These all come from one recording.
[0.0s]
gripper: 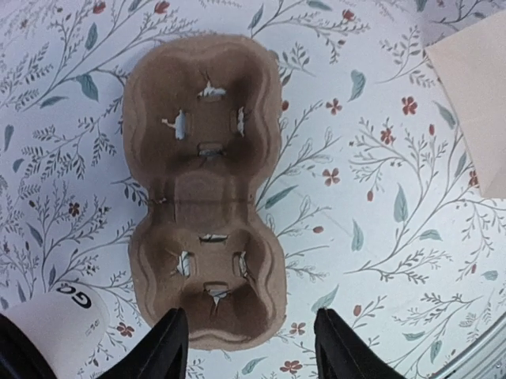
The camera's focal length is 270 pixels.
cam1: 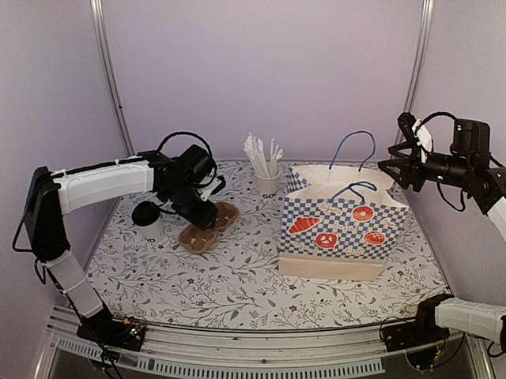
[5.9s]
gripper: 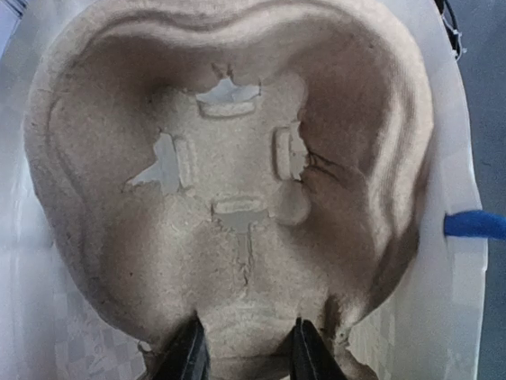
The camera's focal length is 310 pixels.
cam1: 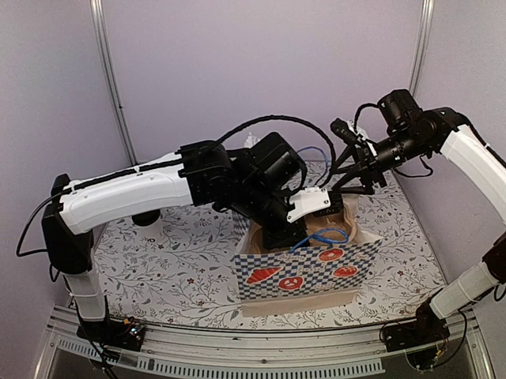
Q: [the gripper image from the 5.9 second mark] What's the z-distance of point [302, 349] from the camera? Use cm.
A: 7.5 centimetres.
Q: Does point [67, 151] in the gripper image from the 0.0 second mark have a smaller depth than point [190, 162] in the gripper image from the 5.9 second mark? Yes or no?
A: No.
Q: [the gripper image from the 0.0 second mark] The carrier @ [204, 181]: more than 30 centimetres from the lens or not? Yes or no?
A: No.
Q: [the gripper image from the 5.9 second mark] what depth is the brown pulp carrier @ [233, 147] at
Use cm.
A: 11.1 centimetres.
